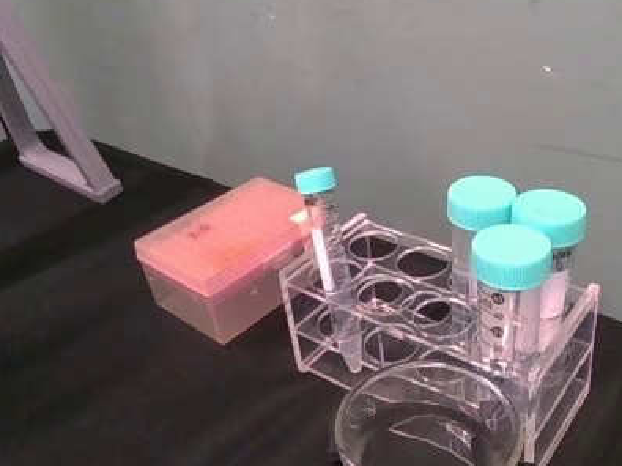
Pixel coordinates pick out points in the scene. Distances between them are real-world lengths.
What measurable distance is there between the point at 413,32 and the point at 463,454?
0.646 metres

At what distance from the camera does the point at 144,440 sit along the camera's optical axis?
0.367 metres

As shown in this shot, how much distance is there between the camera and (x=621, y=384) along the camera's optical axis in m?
0.338

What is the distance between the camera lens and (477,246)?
10.35 inches

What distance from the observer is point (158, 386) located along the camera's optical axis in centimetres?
40.1

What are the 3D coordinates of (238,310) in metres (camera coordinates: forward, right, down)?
(0.418, -0.046, 0.051)

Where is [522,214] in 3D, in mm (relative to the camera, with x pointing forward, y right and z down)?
(278, 97, -8)

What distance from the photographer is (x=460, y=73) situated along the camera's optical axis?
70.3 centimetres

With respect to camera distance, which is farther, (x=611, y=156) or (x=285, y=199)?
(x=611, y=156)

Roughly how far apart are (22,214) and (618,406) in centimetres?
54.6

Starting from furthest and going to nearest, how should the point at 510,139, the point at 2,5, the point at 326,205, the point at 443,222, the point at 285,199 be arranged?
the point at 443,222
the point at 510,139
the point at 2,5
the point at 285,199
the point at 326,205

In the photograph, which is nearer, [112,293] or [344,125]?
[112,293]

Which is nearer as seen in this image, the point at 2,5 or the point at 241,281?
the point at 241,281

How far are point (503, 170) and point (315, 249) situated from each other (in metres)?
0.447

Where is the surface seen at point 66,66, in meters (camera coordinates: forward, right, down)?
(1.375, -0.522, -0.359)

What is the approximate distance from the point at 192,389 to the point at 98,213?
0.273 meters

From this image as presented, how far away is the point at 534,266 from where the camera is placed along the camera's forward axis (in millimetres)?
249

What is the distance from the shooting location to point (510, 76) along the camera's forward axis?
0.659 metres

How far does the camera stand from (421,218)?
0.865 meters

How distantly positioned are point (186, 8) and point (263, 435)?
2.661 ft

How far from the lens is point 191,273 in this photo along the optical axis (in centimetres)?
40.7

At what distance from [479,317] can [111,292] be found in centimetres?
31.5

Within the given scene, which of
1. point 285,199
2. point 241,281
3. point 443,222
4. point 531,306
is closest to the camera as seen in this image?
point 531,306
